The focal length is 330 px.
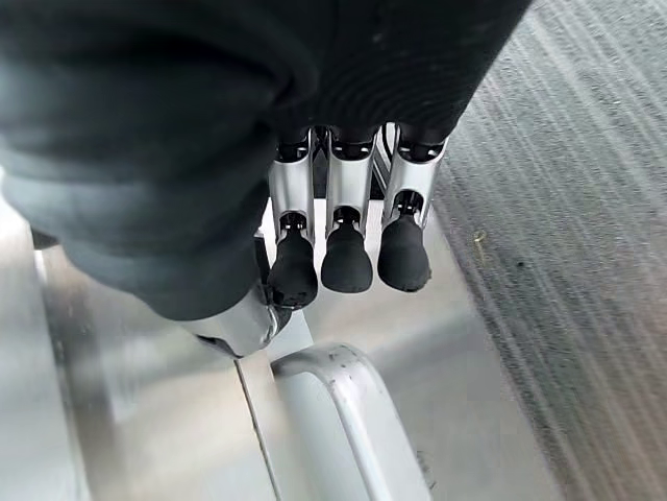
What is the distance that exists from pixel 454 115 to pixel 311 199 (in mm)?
62

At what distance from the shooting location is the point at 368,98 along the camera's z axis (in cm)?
6.5

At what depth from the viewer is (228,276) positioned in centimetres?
8.1

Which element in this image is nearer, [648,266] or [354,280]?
[354,280]

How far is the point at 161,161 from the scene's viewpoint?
0.050 meters

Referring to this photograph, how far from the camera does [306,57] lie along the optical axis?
5.3cm

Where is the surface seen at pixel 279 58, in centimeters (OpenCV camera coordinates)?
(-0.6, -3.1, 5.0)

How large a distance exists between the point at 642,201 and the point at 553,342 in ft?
0.713

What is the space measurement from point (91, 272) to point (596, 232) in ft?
1.888

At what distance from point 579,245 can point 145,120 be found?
569 mm

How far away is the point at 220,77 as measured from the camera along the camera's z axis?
0.046 metres

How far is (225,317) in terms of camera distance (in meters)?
0.095

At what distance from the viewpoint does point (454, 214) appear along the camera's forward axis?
56.4 cm

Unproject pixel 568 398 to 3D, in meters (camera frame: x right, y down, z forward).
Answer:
(0.361, 0.190, 0.473)

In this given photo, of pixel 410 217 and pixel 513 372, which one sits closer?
pixel 410 217

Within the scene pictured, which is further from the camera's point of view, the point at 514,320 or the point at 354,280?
the point at 514,320

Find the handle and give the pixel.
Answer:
(350,408)

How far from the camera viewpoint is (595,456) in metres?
0.455
